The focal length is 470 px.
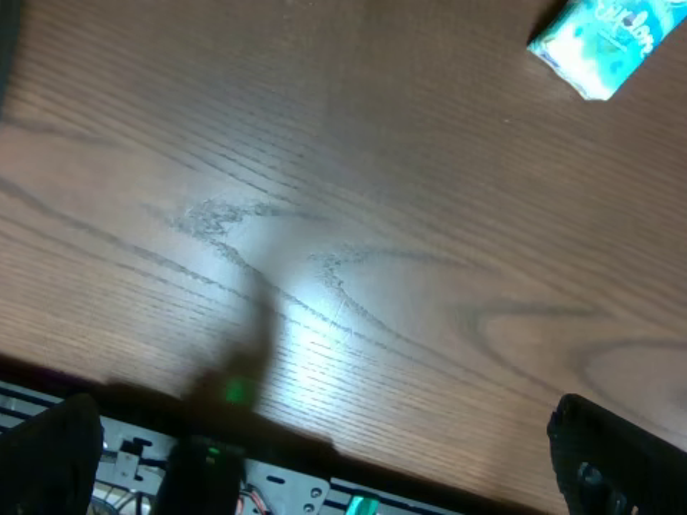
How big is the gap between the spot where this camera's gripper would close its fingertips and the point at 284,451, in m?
0.337

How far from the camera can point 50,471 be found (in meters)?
0.080

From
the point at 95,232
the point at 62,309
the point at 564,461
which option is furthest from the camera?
the point at 62,309

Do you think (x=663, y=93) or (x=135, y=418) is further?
(x=135, y=418)

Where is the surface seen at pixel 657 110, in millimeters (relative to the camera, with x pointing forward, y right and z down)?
(296, 195, -91)

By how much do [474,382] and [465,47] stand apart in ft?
0.806

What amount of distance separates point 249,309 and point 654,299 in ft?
0.975

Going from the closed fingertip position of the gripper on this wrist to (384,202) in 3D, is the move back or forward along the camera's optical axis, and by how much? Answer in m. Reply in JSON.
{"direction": "forward", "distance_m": 0.223}

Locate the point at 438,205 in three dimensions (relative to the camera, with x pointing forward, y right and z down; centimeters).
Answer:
(31.9, 6.4, -3.5)

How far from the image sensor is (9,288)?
341 millimetres

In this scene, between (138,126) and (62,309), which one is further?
(62,309)

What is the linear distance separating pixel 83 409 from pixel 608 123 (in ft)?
1.062

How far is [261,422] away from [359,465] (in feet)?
0.317

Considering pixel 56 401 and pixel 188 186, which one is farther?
pixel 56 401

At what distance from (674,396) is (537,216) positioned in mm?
201

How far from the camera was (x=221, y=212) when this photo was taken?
0.320 metres

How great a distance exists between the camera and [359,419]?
0.389m

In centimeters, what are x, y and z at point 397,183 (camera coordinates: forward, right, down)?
(31.3, 3.5, -4.9)

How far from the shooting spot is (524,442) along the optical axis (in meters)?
0.398

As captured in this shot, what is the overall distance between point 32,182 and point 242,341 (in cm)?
18.7

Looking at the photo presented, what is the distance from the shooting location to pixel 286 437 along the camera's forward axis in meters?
0.397

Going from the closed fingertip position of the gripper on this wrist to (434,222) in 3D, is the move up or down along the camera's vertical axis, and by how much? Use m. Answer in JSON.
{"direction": "up", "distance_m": 0.058}

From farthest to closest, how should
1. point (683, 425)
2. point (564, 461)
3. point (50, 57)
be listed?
point (683, 425)
point (50, 57)
point (564, 461)

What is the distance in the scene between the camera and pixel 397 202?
1.043 feet

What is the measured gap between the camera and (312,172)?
31.0 cm

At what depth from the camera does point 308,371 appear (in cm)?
37.0

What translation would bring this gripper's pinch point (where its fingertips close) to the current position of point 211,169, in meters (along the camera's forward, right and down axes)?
(0.213, -0.084, -0.093)
